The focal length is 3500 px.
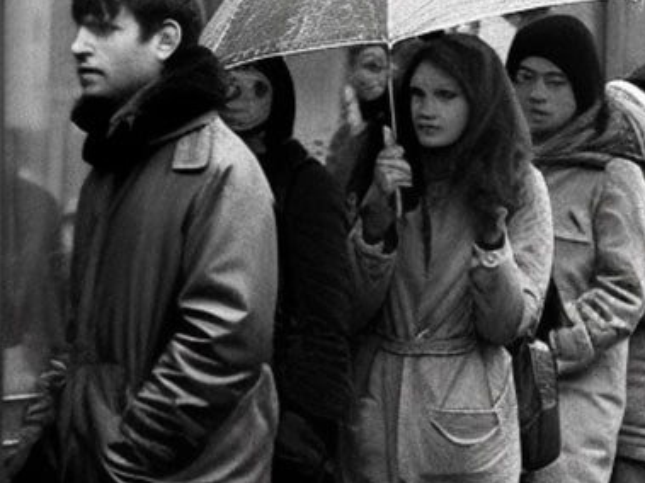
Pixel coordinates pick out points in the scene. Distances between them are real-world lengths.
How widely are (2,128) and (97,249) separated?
2765mm

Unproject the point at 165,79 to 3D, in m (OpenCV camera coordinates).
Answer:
(-0.27, -0.28, 6.18)

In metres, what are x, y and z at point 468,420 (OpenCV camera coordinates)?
(0.30, 0.37, 7.13)

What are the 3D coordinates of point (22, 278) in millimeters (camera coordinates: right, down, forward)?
(-772, 95, 9126)

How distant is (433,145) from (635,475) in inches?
71.1

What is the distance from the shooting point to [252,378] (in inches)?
241

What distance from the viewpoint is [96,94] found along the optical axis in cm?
628

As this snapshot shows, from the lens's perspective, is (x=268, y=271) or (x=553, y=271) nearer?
(x=268, y=271)

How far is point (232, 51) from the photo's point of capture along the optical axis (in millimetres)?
6875

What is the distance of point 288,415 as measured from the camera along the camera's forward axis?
21.7ft

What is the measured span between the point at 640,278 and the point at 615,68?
233 inches

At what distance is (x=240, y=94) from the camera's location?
6.99 m

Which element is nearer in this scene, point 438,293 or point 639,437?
point 438,293

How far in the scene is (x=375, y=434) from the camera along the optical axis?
716 cm

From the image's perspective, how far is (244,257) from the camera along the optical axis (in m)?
6.11

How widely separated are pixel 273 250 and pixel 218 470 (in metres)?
0.40

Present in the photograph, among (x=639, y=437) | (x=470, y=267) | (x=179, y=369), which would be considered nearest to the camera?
(x=179, y=369)

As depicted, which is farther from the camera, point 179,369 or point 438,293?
point 438,293

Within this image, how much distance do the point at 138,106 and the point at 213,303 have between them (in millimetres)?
378

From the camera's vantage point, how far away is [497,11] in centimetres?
687

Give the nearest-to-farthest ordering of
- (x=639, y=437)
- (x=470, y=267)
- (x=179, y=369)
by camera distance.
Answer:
1. (x=179, y=369)
2. (x=470, y=267)
3. (x=639, y=437)

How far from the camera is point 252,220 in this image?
6.15 metres

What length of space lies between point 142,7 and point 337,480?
1127 millimetres
